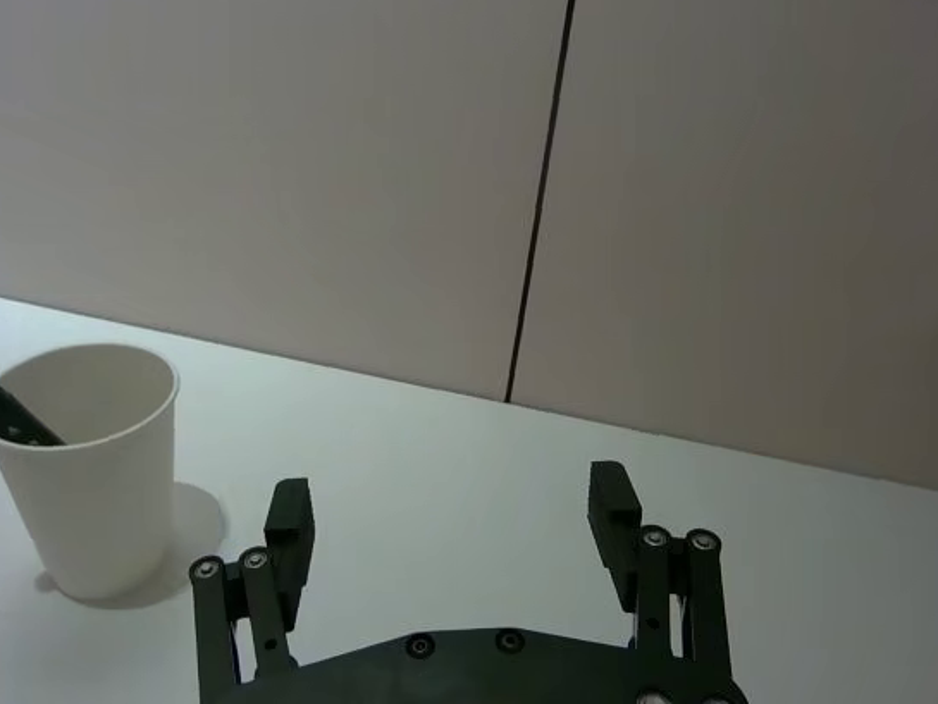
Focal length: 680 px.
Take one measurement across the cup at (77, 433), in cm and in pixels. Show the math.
Actual size ≈ 12.8 cm
Edges: (72, 597), (80, 344)
Size in the image = sqrt((80 - 72)^2 + (597 - 344)^2) = 253 px
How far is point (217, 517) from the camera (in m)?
0.400
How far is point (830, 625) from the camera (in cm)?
38.8
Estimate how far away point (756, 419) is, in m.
0.484
